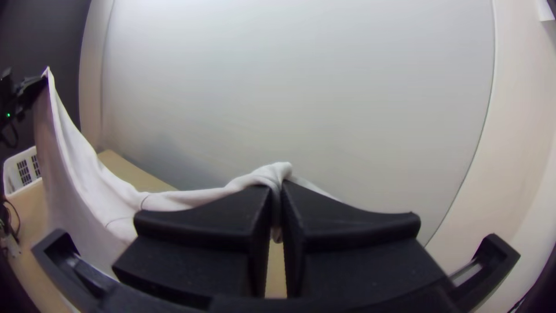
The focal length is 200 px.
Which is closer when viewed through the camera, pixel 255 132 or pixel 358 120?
pixel 358 120

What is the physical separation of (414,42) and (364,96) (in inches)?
9.55

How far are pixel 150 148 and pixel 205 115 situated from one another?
0.381 m

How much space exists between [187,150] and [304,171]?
0.454 m

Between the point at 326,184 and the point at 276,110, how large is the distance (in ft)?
0.935

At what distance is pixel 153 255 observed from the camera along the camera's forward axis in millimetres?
31

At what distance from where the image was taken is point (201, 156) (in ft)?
2.333

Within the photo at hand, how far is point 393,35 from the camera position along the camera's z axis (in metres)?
0.454

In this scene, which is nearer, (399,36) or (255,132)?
(399,36)

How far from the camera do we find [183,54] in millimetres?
628

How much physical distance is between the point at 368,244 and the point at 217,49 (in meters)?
0.670

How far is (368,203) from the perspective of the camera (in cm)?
60.1

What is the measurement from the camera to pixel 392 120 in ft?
1.709

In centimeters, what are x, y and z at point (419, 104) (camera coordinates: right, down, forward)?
(42.5, -8.5, 48.5)

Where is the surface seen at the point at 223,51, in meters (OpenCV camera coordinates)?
(-0.177, -0.264, 0.591)

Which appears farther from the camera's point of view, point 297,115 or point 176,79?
point 176,79

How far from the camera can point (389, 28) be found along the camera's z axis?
45.2cm

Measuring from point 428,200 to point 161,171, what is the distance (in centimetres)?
111.9

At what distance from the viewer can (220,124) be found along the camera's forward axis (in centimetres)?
65.9

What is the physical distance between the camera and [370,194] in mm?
591

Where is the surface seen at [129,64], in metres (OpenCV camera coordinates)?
(-0.713, -0.329, 0.712)
